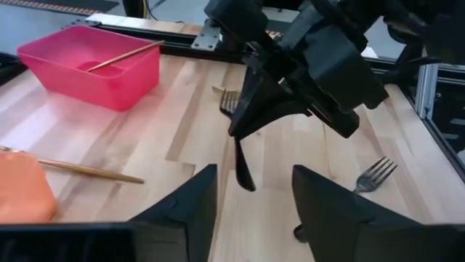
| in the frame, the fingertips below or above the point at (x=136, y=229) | above |
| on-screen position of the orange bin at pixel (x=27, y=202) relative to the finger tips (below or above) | below |
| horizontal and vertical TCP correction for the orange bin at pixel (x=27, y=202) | left by 7.7 inches / down by 3.0 inches |
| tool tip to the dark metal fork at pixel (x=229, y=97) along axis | 12.5 inches |
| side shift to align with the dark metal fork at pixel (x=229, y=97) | left by 0.8 inches |
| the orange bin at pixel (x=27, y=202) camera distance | 8.3 inches |
